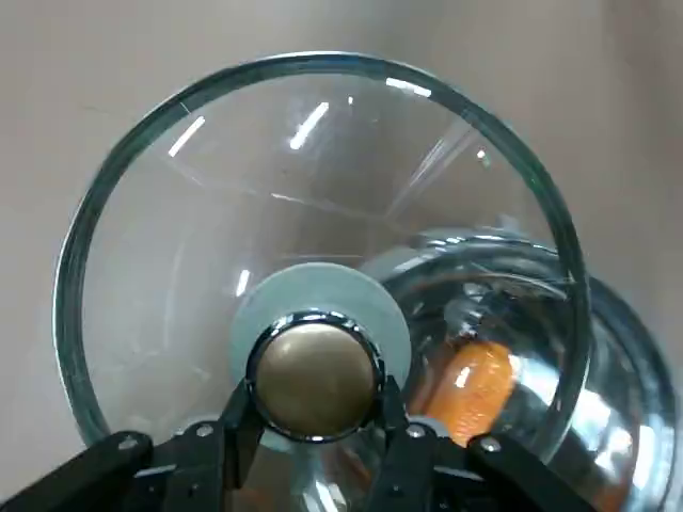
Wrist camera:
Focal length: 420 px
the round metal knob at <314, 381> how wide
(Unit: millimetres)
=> Approximately 37 mm.
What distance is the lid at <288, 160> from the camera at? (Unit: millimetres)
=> Estimated at 360 mm.
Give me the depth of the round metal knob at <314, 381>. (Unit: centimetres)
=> That's 13.1 cm.
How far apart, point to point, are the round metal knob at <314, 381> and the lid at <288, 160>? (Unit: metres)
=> Roughly 0.264 m in a straight line.
